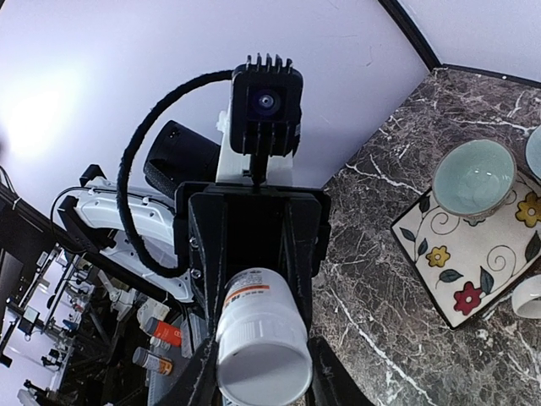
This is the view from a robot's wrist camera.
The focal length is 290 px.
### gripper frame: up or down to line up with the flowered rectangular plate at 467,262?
down

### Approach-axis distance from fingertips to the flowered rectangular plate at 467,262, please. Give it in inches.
7.0 inches

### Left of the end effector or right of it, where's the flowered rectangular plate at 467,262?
right

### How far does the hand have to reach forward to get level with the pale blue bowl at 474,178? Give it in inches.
9.6 inches

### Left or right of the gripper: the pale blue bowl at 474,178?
right

